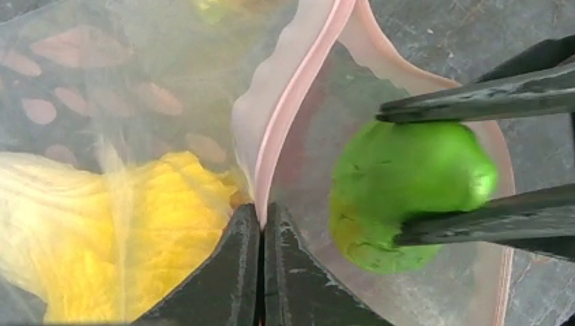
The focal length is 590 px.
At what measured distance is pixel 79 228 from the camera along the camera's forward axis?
286mm

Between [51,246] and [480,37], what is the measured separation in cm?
33.3

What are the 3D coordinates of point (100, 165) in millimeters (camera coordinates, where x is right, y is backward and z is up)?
(-128, -397, -2)

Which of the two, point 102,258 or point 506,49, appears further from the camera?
point 506,49

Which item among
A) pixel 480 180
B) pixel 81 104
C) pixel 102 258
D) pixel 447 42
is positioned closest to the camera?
pixel 480 180

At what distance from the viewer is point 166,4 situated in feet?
1.37

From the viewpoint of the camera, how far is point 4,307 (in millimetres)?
379

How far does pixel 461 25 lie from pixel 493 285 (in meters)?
0.19

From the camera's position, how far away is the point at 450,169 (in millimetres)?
156

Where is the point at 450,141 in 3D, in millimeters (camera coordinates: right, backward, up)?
(43, -157, 6)

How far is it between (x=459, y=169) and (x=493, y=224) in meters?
0.02

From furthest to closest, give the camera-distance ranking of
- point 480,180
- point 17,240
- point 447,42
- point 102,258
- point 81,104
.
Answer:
1. point 447,42
2. point 81,104
3. point 17,240
4. point 102,258
5. point 480,180

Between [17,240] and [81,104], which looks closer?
[17,240]

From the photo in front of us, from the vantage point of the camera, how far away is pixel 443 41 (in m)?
0.44

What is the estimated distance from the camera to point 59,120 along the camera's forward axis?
15.96 inches

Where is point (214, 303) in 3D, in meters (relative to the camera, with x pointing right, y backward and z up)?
(-0.011, -0.087, -0.021)

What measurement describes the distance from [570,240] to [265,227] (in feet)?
0.32

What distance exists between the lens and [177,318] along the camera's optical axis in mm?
81

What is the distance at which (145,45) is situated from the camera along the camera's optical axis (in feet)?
1.35

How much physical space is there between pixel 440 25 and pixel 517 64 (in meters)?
0.28

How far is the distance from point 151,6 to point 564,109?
0.34 metres

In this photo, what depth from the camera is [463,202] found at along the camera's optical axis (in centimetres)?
15.2
